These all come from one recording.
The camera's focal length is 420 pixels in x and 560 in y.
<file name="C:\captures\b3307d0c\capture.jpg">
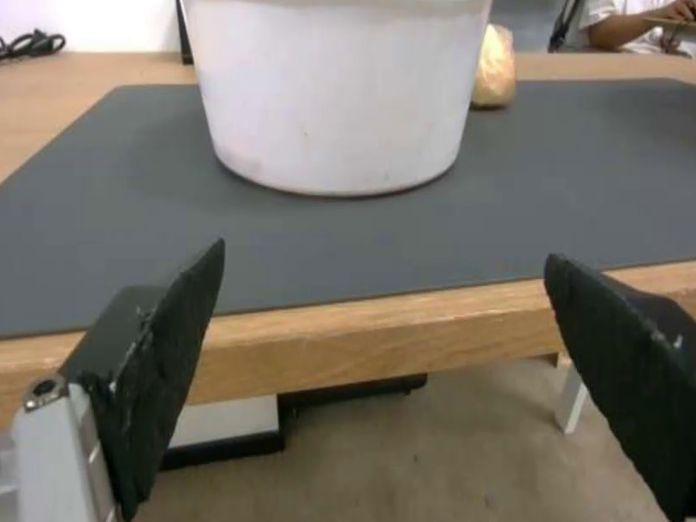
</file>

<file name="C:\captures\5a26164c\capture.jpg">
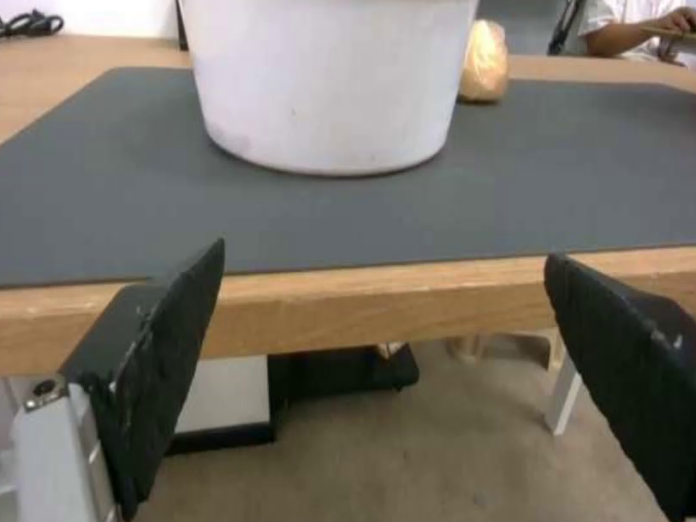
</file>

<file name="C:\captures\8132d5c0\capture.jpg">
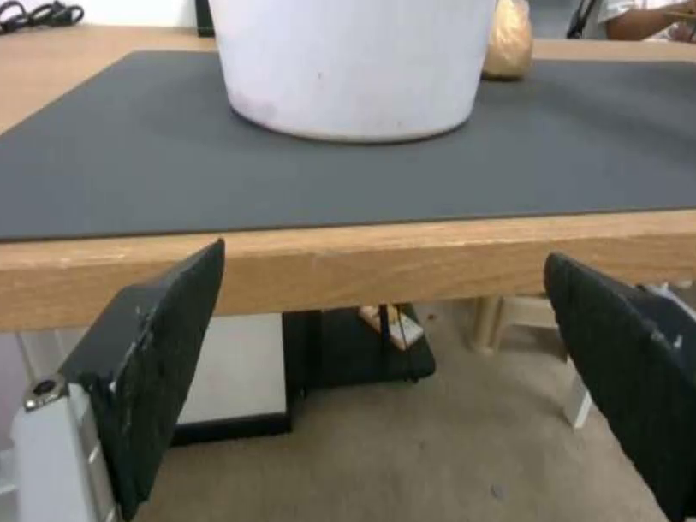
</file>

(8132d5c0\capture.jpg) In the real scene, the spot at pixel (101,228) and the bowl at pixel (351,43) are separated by 15.3cm, point to point.
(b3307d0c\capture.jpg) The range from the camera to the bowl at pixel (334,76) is 23.7cm.
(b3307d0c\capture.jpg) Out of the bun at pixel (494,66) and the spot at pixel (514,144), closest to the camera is the spot at pixel (514,144).
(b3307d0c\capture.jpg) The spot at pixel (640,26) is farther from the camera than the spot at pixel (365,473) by 61.5cm.
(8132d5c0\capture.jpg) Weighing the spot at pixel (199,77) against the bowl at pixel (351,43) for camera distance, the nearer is the bowl at pixel (351,43).
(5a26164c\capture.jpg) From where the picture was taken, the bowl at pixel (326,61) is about 24.4cm away.
